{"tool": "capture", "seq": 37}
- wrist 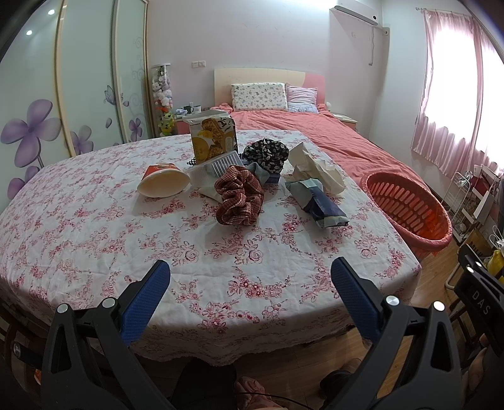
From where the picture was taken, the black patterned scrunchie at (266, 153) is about 12.5 inches away.
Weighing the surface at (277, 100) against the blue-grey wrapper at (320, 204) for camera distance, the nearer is the blue-grey wrapper at (320, 204).
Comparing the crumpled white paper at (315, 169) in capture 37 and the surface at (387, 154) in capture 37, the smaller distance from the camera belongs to the crumpled white paper at (315, 169) in capture 37.
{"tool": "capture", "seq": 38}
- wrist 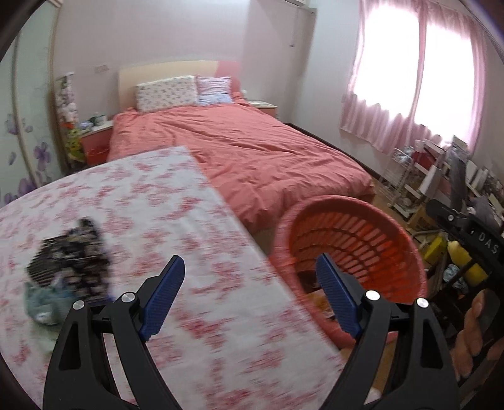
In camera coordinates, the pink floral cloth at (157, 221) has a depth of 9.7 inches.
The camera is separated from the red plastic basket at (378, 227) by 13.2 inches.
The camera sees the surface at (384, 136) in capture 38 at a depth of 68.8 inches.
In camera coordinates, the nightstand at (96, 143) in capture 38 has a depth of 56.8 inches.
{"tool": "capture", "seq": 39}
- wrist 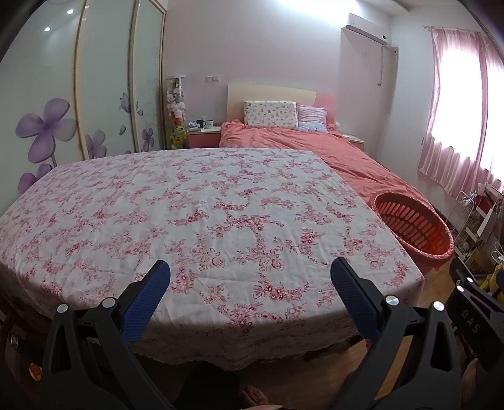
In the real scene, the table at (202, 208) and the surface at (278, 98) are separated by 94.2 inches, point to point.
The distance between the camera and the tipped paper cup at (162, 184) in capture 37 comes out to 11.9 inches.
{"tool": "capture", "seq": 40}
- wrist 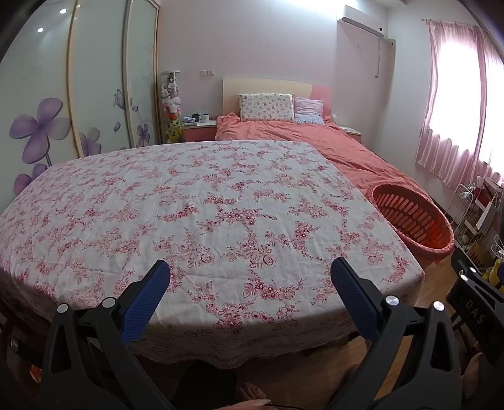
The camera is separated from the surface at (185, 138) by 84.8 inches.
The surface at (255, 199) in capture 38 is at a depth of 28.1 inches.
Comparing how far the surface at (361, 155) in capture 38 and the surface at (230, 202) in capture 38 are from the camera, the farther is the surface at (361, 155) in capture 38.
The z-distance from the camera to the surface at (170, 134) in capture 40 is 87.8 inches.
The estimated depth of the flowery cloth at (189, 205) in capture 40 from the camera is 12.6 inches.
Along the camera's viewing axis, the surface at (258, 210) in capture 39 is 13.6 inches out.
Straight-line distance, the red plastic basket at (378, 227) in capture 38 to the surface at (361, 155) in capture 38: 91.6 inches.
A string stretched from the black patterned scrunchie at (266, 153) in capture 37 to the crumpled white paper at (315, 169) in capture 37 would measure 3.4 inches.
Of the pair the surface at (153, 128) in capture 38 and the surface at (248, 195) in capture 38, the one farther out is the surface at (153, 128) in capture 38.
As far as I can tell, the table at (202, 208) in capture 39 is 13.4 inches from the camera.
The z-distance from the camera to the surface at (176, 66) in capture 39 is 75.5 inches.
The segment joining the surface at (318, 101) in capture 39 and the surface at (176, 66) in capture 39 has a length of 77.8 inches.
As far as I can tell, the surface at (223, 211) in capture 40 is 12.4 inches from the camera.
